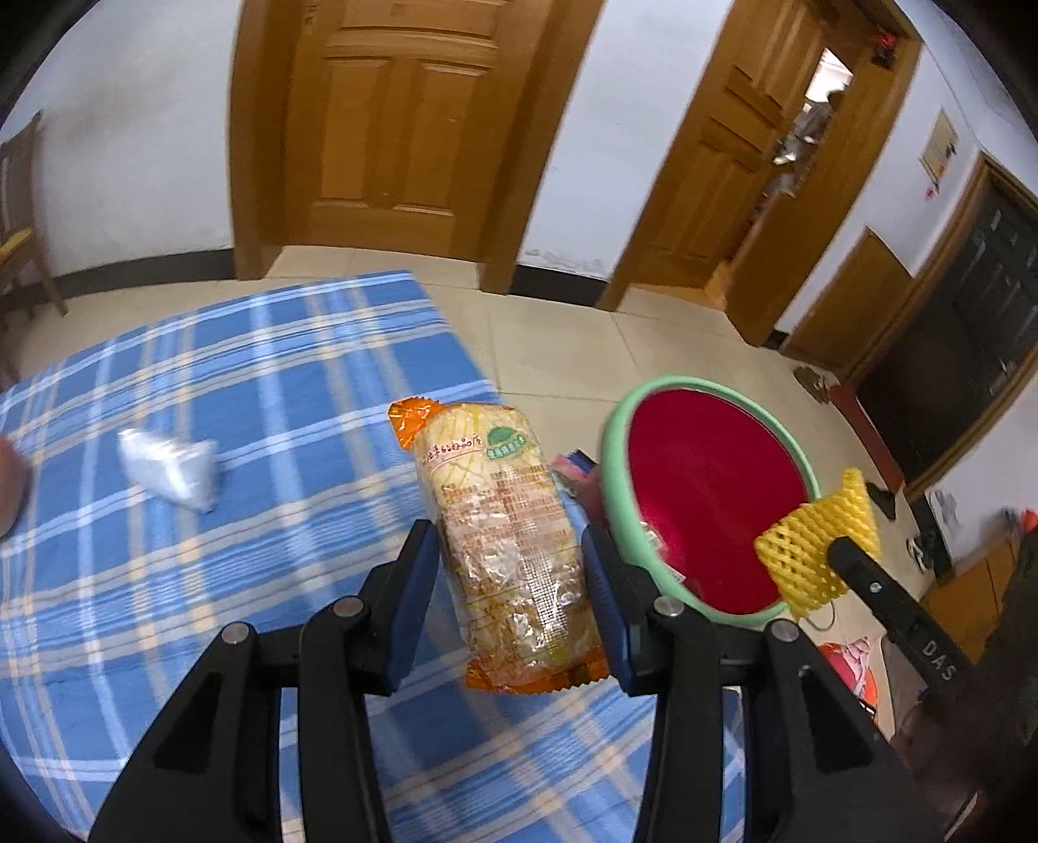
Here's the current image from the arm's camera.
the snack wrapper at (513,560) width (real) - 3.8 cm
